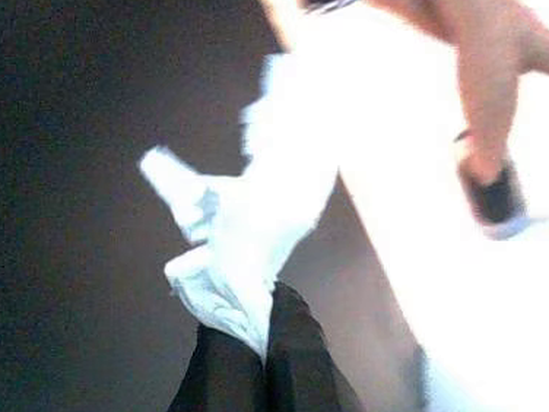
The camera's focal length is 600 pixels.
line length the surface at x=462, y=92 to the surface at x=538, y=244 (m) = 0.29
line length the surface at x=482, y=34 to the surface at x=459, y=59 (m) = 0.05
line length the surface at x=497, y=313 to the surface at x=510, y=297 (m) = 0.03
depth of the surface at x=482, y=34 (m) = 0.82
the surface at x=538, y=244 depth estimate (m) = 0.99
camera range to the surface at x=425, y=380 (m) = 0.89
